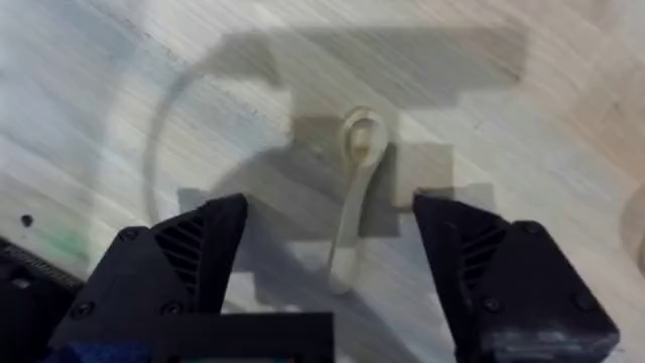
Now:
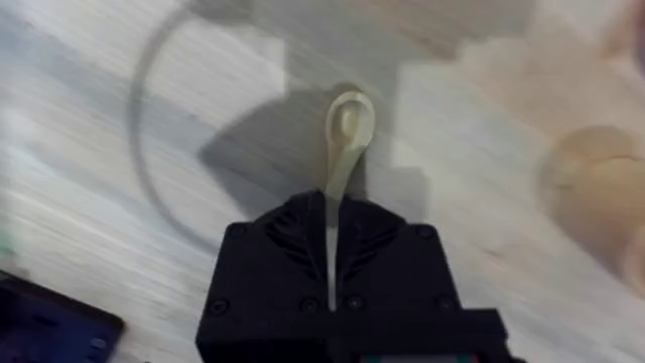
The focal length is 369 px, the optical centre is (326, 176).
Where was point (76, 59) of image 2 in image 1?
[184, 71]
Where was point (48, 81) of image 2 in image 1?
[154, 89]
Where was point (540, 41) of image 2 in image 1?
[631, 80]
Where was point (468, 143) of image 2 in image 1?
[552, 175]
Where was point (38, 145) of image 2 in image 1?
[132, 150]
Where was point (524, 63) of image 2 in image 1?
[613, 99]
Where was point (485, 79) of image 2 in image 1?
[574, 113]
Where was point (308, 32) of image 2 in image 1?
[408, 58]
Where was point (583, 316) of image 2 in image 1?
out of view
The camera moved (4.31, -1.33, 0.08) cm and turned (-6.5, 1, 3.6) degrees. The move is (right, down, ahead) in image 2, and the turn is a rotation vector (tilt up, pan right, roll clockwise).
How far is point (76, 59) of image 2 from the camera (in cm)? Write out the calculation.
Match in image 1: (184, 71)
Lens distortion: small
With the camera's turn undone = (184, 71) rotated by (6.5, -1, -3.6) degrees = (163, 33)
Shift in x = 163 - 76 = 87 px
Pixels from centre = 163 - 326 = -163 px
Depth = (focal length * move right - pixels from centre * move ahead) / shift = (369 * 4.31 - (-163) * 0.08) / 87 = (1590.39 - (-13.04)) / 87 = 1603.43 / 87 = 18.4 cm
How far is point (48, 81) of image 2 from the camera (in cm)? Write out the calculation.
Match in image 1: (154, 89)
Lens distortion: small
With the camera's turn undone = (154, 89) rotated by (6.5, -1, -3.6) degrees = (134, 54)
Shift in x = 134 - 48 = 86 px
Pixels from centre = 134 - 326 = -192 px
Depth = (focal length * move right - pixels from centre * move ahead) / shift = (369 * 4.31 - (-192) * 0.08) / 86 = (1590.39 - (-15.36)) / 86 = 1605.75 / 86 = 18.7 cm
